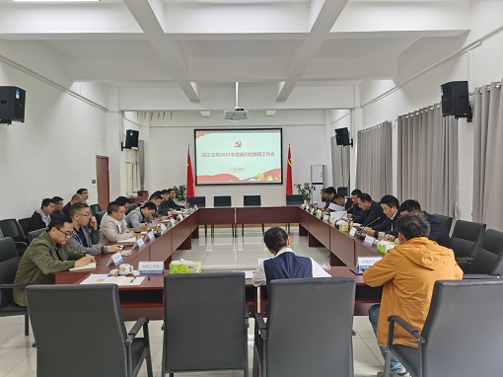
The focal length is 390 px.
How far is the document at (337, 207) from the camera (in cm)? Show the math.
Edges: (328, 206), (344, 209)
True span ≈ 29.1 cm
Span in the image = √((344 - 328)² + (209 - 206)²) = 16 px
Depth = focal length × true span / span in the image = 390 × 29.1 / 16 = 709.3 cm
